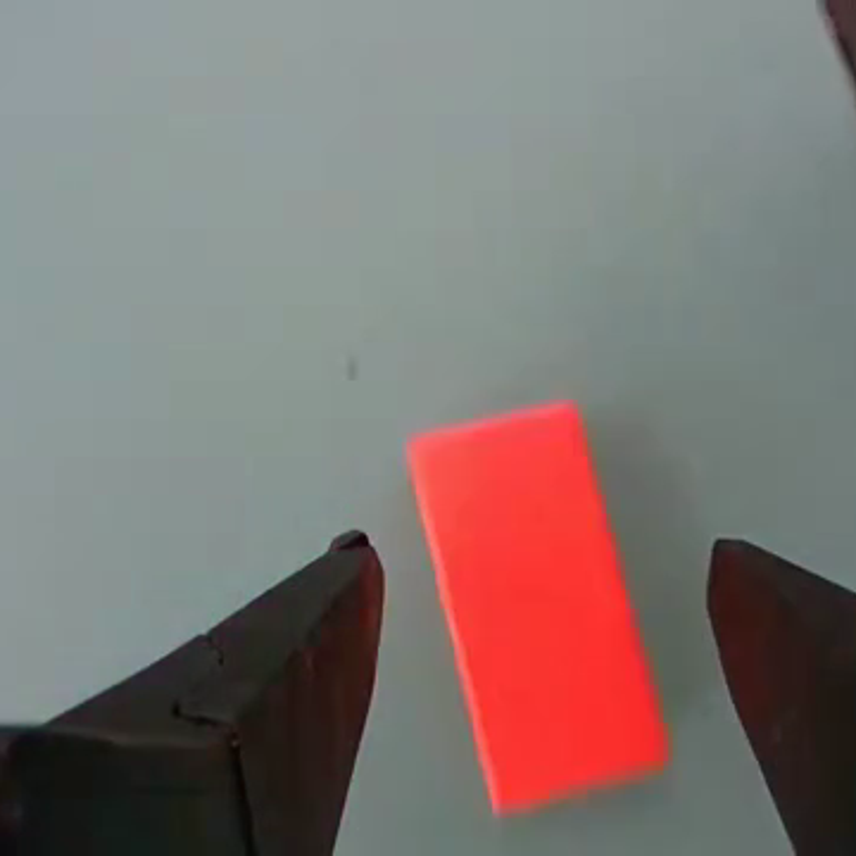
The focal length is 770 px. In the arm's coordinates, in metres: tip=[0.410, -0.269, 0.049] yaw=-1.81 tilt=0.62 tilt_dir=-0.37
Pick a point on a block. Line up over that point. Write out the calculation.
Block: pixel (538, 598)
Spot straight below the gripper: (534, 578)
Gap right in the picture ~ 0.001 m
Gap up in the picture ~ -0.003 m
Picture right, in the arm's axes = (cos(yaw), sin(yaw)) = (cos(-1.81), sin(-1.81)) = (-0.237, -0.972)
Picture up, in the arm's axes = (-sin(yaw), cos(yaw)) = (0.972, -0.237)
Move = gap right * picture right + gap up * picture up = 0.001 * (-0.237, -0.972) + (-0.003) * (0.972, -0.237) = (-0.003, 0.000) m
Target = tip + move = (0.410, -0.269) + (-0.003, 0.000) = (0.407, -0.269) m
Length of the move = sqrt((-0.003)**2 + 0.000**2) = 0.003 m
Lined up before the move (within 0.02 m)? 0.003 < 0.02, so yes
